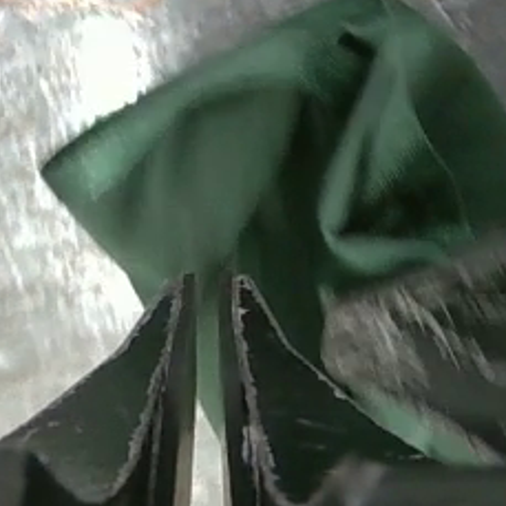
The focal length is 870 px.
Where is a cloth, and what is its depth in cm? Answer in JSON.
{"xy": [332, 153], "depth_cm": 16.5}
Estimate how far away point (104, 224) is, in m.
0.187
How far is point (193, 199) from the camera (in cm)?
17.5
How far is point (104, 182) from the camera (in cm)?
18.2
